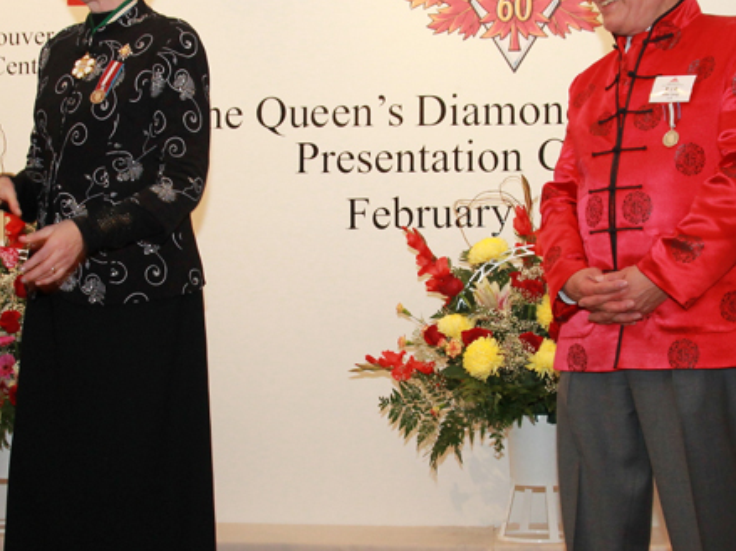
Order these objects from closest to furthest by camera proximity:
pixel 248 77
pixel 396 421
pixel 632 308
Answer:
1. pixel 632 308
2. pixel 396 421
3. pixel 248 77

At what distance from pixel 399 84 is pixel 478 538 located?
1392mm

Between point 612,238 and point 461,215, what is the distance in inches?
50.4

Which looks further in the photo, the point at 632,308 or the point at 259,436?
the point at 259,436

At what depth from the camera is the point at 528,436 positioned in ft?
10.7

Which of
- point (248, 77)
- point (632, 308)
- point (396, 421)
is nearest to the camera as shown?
point (632, 308)

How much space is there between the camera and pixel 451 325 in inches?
127

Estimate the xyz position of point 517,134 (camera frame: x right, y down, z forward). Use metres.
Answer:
(0.45, -0.42, 3.77)

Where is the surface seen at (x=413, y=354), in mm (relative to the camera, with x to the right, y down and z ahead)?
(124, 215, 3409)

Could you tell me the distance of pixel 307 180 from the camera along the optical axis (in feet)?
12.7

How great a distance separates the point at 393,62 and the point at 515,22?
0.39 metres

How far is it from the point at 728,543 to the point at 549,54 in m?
1.83

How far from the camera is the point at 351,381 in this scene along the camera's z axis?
150 inches

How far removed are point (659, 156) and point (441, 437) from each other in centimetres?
108

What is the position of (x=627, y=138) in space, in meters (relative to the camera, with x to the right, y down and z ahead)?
(0.52, -0.28, 2.53)

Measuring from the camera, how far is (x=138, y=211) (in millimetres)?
2490

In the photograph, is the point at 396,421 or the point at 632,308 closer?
the point at 632,308

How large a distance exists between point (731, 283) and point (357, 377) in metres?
1.59

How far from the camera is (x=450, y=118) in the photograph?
3.81 meters

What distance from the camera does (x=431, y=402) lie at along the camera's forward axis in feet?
10.7

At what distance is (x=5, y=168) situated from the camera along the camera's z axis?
13.1 feet

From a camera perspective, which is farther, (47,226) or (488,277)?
(488,277)

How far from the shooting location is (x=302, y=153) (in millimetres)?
3871
